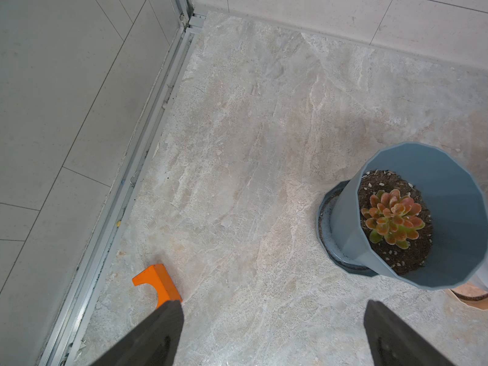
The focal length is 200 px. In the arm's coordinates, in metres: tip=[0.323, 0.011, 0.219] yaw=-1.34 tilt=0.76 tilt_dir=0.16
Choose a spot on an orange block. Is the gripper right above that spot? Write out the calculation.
Orange block: pixel (154, 276)
Going straight down, the gripper lands at: (264, 272)
Offset right in the picture ≈ -0.140 m
Offset up in the picture ≈ -0.001 m
Picture right, in the arm's axes = (cos(yaw), sin(yaw)) = (cos(-1.34), sin(-1.34)) = (0.229, -0.973)
Picture up, in the arm's axes = (-sin(yaw), cos(yaw)) = (0.973, 0.229)
Move = offset right × picture right + offset up × picture up = -0.140 × (0.229, -0.973) + (-0.001) × (0.973, 0.229) = (-0.033, 0.136) m
New position = tip + move = (0.323, 0.011) + (-0.033, 0.136) = (0.290, 0.147) m
Length of the move = √((-0.033)² + 0.136²) = 0.140 m
Lined up (within 0.02 m)? 0.140 ≥ 0.02, so no
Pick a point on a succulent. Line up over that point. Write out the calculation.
Succulent: pixel (392, 221)
Going straight down, the gripper lands at: (264, 272)
Offset right in the picture ≈ 0.143 m
Offset up in the picture ≈ 0.056 m
Picture right, in the arm's axes = (cos(yaw), sin(yaw)) = (cos(-1.34), sin(-1.34)) = (0.229, -0.973)
Picture up, in the arm's axes = (-sin(yaw), cos(yaw)) = (0.973, 0.229)
Move = offset right × picture right + offset up × picture up = 0.143 × (0.229, -0.973) + 0.056 × (0.973, 0.229) = (0.087, -0.126) m
New position = tip + move = (0.323, 0.011) + (0.087, -0.126) = (0.410, -0.115) m
Length of the move = √(0.087² + (-0.126)²) = 0.153 m
Already lined up (within 0.02 m)? 0.153 ≥ 0.02, so no
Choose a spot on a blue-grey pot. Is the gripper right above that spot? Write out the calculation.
Blue-grey pot: pixel (453, 197)
Going straight down, the gripper lands at: (264, 272)
Offset right in the picture ≈ 0.215 m
Offset up in the picture ≈ 0.082 m
Picture right, in the arm's axes = (cos(yaw), sin(yaw)) = (cos(-1.34), sin(-1.34)) = (0.229, -0.973)
Picture up, in the arm's axes = (-sin(yaw), cos(yaw)) = (0.973, 0.229)
Move = offset right × picture right + offset up × picture up = 0.215 × (0.229, -0.973) + 0.082 × (0.973, 0.229) = (0.129, -0.190) m
New position = tip + move = (0.323, 0.011) + (0.129, -0.190) = (0.452, -0.179) m
Length of the move = √(0.129² + (-0.190)²) = 0.230 m
Lined up (within 0.02 m)? 0.230 ≥ 0.02, so no
